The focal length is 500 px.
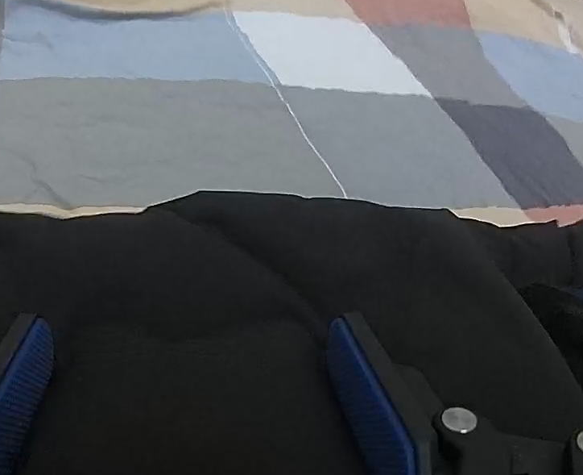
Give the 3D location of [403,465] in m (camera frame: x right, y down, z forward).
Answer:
(0.021, 0.040, 0.079)

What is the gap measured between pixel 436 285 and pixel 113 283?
10.2 centimetres

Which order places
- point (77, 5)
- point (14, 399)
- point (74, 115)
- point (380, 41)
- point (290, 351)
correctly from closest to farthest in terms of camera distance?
point (14, 399) < point (290, 351) < point (74, 115) < point (77, 5) < point (380, 41)

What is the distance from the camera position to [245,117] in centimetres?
41.0

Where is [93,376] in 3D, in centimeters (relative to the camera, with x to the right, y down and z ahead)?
(-4.8, 3.6, 11.5)

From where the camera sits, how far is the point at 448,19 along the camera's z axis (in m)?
0.64

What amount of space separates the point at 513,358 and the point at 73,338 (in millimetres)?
129

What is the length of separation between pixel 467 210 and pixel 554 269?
0.612 feet

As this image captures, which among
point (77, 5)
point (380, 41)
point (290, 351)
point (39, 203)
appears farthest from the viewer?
point (380, 41)

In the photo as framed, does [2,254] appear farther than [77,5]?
No

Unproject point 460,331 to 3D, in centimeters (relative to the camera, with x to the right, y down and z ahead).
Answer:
(5.3, 3.0, 14.7)

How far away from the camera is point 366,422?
3.97 inches

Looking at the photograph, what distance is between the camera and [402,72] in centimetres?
54.3

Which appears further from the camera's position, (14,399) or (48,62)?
(48,62)

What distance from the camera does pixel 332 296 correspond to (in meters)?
0.15

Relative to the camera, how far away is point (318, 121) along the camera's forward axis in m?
0.43

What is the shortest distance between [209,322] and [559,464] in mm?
96

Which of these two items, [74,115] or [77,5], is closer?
[74,115]

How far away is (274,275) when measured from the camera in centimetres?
15.1

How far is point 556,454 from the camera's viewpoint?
0.261 feet

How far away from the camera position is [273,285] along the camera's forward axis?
0.482 feet

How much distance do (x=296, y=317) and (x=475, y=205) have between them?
0.32 meters

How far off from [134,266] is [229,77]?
344 millimetres
